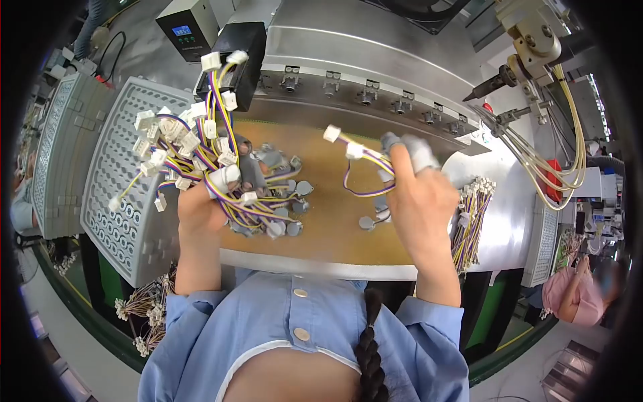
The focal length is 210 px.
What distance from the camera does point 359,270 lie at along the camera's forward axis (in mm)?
371

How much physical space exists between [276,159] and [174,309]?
0.264 metres

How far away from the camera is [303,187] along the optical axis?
34.7 cm

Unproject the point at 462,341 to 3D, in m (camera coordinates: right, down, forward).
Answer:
(0.708, 0.696, 0.706)

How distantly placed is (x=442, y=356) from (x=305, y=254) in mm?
279

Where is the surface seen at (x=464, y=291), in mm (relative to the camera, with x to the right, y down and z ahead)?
(692, 418, 782)

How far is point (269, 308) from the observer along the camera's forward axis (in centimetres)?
20.7

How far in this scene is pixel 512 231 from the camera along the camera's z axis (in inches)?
59.68

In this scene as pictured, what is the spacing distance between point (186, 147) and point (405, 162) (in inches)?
7.37

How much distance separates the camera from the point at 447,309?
0.250 m

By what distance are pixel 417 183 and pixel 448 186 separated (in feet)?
0.121

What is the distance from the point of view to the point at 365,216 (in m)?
0.361

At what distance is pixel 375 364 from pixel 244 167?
0.774 ft

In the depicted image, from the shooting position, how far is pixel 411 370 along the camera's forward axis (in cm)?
16.8

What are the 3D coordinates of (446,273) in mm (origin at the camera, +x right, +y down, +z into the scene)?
(161, 88, 228)

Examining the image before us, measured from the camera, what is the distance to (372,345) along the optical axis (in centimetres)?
18.7

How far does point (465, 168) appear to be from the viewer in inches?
19.07
